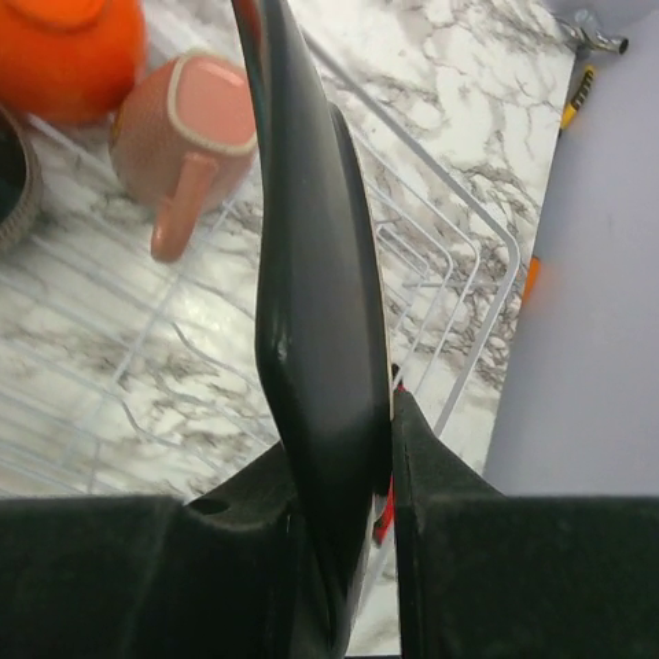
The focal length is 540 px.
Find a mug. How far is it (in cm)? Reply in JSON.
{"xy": [184, 129], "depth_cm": 26.5}
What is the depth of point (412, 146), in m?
0.505
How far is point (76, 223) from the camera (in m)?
0.352
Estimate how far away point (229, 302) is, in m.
0.410
